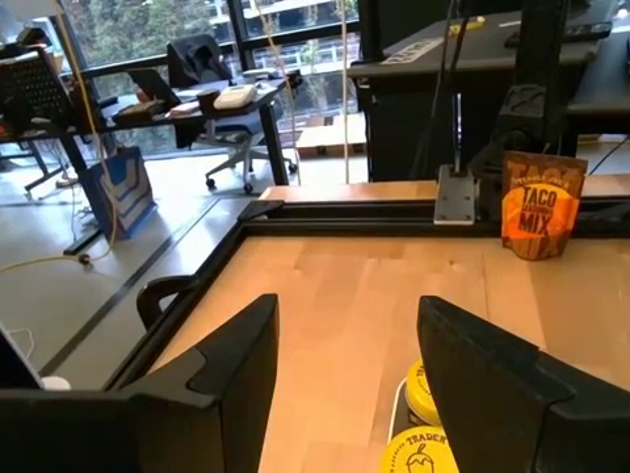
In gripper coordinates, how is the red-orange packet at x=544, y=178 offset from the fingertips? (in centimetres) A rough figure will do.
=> 25 centimetres right, 3 centimetres down and 34 centimetres forward
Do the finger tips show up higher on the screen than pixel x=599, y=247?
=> no
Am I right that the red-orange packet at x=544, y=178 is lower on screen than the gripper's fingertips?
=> no
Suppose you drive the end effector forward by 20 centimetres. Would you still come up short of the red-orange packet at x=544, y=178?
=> yes
